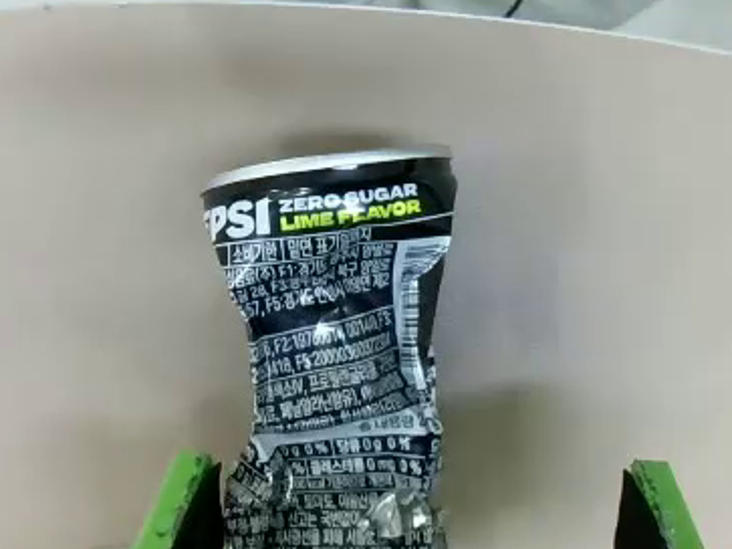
Question: Is the crushed can at <329, 426> or is pixel <160, 247> the farther one from the camera?
Answer: Pixel <160, 247>.

Question: Looking at this photo, is pixel <249, 396> or pixel <291, 414> farther from where the picture was taken?
Answer: Pixel <249, 396>.

Question: Tell me how far into the scene pixel <240, 17> sits, measured from the camera.
Answer: 6.4 inches.

Question: How far is pixel <65, 267> from me, looking through this camera?
Answer: 6.3 inches.

